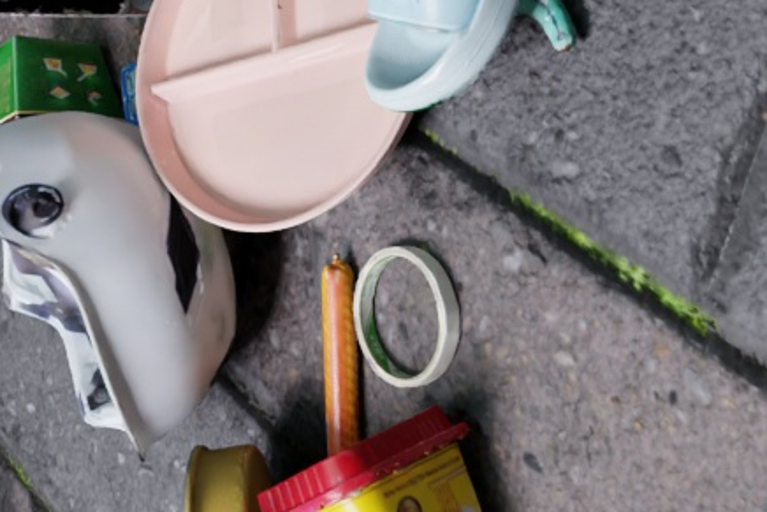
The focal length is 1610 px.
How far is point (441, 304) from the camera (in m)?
0.989
